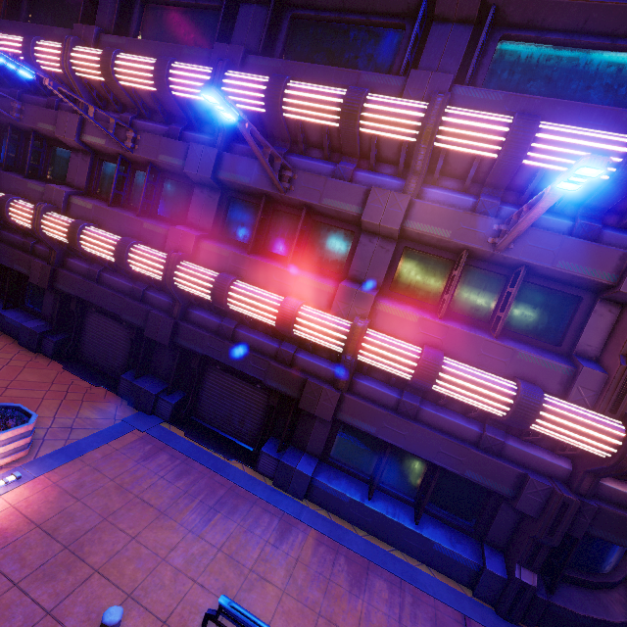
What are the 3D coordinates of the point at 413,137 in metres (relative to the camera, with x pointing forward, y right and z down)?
(6.39, 2.05, -3.58)

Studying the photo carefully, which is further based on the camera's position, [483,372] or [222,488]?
[222,488]

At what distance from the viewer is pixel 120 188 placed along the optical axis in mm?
9758

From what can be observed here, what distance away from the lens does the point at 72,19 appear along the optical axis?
10.3 m

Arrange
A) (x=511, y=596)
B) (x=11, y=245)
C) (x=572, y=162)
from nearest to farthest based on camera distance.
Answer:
(x=572, y=162), (x=511, y=596), (x=11, y=245)

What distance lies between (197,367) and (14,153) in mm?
10855

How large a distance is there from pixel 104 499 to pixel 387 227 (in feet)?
26.6

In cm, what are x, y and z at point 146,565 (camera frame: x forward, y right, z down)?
(534, -285, 430)

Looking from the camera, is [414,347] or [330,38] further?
[330,38]

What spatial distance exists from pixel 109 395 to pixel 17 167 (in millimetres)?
8942

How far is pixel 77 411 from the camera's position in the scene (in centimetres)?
844

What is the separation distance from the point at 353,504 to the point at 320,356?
3.64m

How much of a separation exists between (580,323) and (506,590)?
18.8 ft

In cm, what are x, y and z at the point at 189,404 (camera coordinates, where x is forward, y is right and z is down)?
(935, -370, 270)

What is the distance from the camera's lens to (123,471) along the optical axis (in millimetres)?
7055

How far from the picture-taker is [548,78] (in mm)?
6555

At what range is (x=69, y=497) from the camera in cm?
608

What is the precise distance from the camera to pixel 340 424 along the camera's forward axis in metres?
8.25

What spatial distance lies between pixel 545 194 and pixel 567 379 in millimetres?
3923

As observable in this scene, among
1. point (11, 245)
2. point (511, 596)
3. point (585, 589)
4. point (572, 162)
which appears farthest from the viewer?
point (11, 245)

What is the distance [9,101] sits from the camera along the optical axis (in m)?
10.4

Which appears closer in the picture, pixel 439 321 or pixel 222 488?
pixel 439 321

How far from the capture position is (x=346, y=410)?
297 inches
